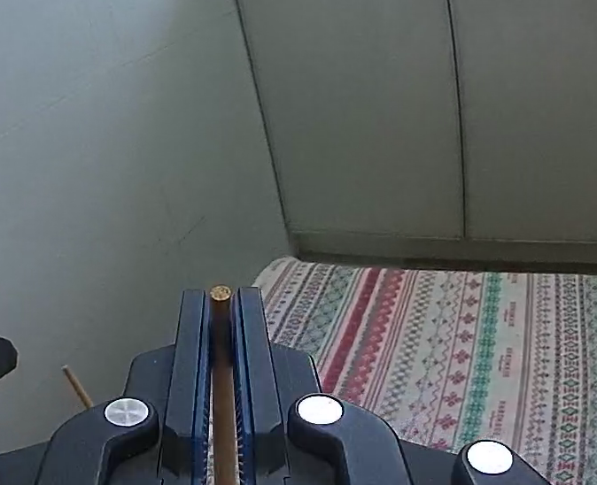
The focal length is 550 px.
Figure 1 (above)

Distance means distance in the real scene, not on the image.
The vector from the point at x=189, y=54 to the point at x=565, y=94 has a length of 66.4 centimetres.
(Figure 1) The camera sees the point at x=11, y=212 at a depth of 56.4 centimetres.
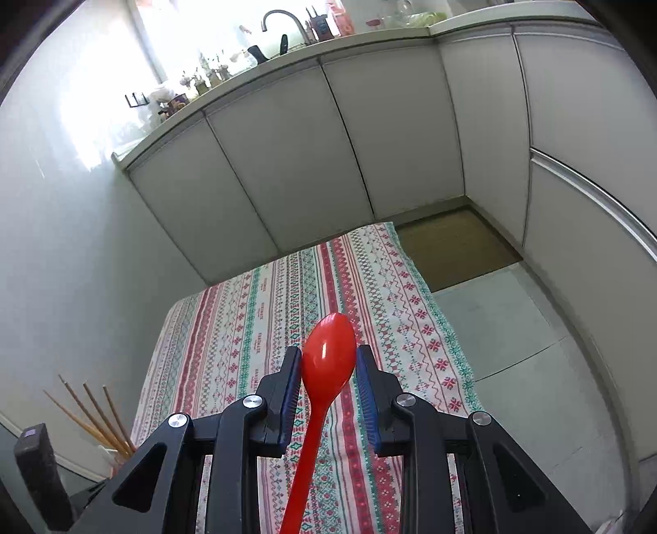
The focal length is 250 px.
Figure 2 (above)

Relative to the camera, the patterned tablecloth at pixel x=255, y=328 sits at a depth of 44.3 centimetres.
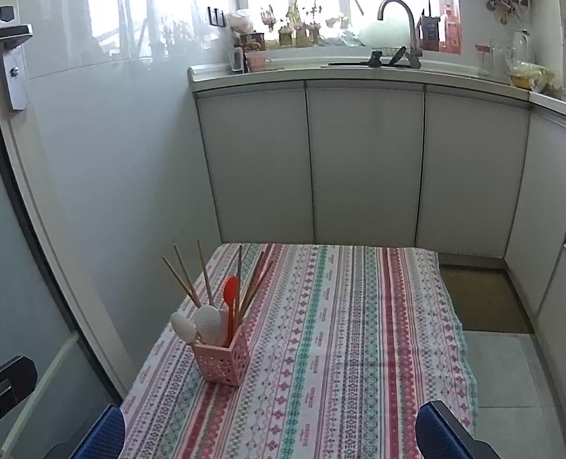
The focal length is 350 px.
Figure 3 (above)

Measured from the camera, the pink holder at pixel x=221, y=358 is 52.5 centimetres away.
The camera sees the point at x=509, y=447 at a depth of 65.1 centimetres.
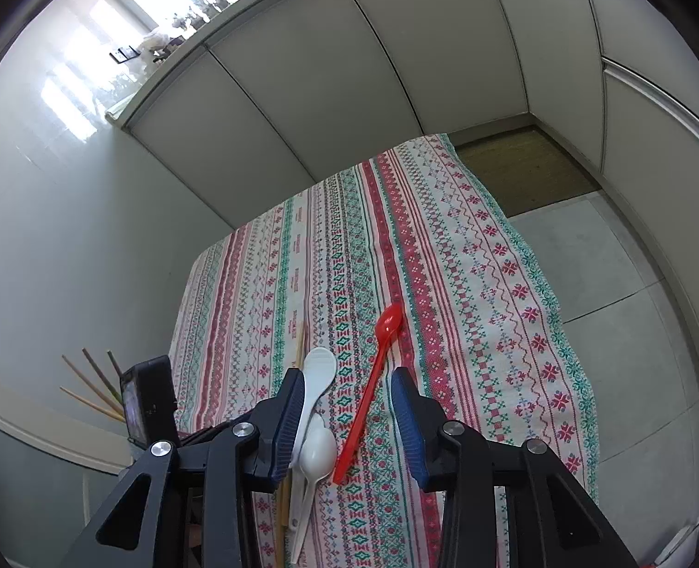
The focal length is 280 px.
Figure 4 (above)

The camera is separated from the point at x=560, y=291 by 50.5 centimetres.
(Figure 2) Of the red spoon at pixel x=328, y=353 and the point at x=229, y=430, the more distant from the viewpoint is the red spoon at pixel x=328, y=353.
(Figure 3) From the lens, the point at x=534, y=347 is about 94.7 centimetres away.
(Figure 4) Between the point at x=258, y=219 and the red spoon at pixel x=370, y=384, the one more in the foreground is the red spoon at pixel x=370, y=384.
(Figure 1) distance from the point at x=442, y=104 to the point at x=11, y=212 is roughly 74.8 centimetres
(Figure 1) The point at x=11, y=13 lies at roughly 52.1 centimetres from the camera.
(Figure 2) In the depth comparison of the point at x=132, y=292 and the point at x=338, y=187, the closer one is the point at x=132, y=292.
